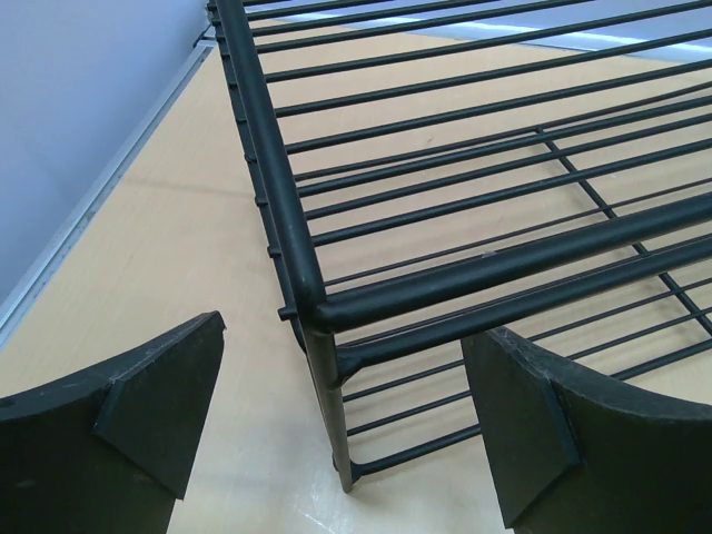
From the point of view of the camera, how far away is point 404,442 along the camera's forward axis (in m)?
0.208

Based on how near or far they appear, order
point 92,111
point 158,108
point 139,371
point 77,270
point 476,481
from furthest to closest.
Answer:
1. point 158,108
2. point 92,111
3. point 77,270
4. point 476,481
5. point 139,371

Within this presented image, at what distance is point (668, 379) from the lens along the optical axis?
0.736ft

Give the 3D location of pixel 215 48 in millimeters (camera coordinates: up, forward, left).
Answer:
(218, 418, 139)

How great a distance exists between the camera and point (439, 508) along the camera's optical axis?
0.192 metres

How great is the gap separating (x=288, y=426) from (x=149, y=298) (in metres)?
0.116

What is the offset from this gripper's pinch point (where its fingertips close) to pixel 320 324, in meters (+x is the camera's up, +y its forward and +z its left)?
(0.006, -0.066, 0.001)

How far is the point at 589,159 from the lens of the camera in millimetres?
323

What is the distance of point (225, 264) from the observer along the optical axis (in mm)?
270

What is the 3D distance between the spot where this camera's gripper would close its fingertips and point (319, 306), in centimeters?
6.7

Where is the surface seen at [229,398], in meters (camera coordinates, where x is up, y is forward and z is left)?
(-0.064, 0.220, 0.066)

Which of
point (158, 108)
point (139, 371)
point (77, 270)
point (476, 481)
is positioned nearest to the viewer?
point (139, 371)

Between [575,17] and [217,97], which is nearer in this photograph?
[217,97]

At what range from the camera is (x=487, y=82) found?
1.245 ft

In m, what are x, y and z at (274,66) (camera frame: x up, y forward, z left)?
(0.191, 0.400, 0.079)

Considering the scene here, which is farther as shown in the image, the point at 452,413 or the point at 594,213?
the point at 594,213

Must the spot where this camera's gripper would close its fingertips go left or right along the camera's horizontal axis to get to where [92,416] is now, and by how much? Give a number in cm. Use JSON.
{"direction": "left", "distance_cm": 4.3}

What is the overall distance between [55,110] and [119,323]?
0.184m

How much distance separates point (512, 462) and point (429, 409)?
0.115 meters

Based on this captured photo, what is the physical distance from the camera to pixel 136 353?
10.5cm

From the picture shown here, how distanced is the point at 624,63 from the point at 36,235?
1.676 feet

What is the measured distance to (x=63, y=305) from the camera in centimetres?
25.5

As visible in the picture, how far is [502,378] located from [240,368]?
15.6 centimetres

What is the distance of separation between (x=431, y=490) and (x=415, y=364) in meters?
0.061

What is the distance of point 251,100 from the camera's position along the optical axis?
4.17 inches

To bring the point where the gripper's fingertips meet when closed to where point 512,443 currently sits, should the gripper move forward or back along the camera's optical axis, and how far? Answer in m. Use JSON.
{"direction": "back", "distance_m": 0.044}

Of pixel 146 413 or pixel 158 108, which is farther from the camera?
pixel 158 108
